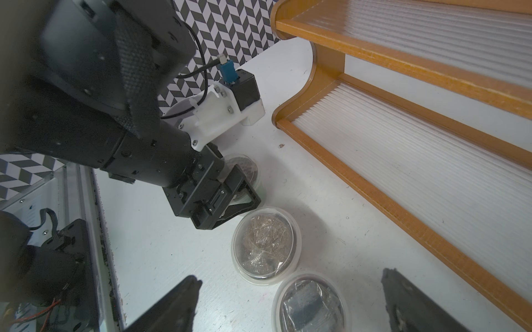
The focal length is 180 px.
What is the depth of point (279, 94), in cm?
42.1
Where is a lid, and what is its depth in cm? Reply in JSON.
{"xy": [266, 238], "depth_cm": 20.4}
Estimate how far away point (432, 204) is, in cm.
23.7
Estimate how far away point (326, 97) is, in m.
0.381
